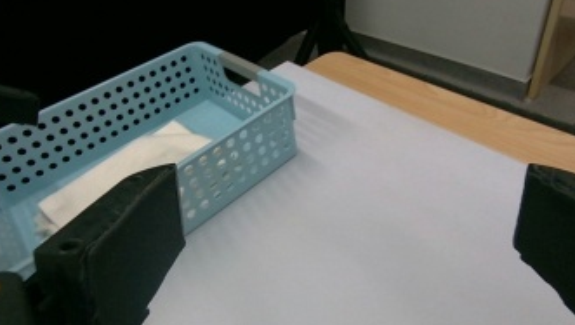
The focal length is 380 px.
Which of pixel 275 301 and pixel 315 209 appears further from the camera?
pixel 315 209

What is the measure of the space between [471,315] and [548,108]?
131.4 centimetres

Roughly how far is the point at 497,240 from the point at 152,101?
431 millimetres

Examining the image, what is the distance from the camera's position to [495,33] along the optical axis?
4.165ft

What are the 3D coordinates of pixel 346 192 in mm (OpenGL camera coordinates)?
(58, -29, -368)

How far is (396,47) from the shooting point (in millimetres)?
1606

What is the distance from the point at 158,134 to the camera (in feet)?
1.48

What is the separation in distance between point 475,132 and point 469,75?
1163mm

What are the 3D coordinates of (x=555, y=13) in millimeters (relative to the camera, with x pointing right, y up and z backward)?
(836, 467, -1105)

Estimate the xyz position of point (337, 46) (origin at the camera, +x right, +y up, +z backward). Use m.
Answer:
(0.206, 0.472, -1.509)

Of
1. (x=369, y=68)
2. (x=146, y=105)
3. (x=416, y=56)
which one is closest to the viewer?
(x=146, y=105)

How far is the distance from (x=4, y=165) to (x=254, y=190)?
27.0 centimetres

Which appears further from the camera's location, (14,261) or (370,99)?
(370,99)

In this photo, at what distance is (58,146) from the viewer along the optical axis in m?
0.46

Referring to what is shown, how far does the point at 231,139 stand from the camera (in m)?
0.35

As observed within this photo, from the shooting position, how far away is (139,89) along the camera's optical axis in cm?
47.3

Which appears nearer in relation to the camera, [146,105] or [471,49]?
[146,105]

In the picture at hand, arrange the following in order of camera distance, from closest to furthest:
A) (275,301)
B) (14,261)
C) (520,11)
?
(275,301), (14,261), (520,11)

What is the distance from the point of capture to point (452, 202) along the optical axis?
0.33 meters

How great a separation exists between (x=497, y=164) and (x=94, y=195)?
404 mm

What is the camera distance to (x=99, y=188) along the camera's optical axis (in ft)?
1.32

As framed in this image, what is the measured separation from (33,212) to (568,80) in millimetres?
1671

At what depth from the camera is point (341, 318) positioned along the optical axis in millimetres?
279
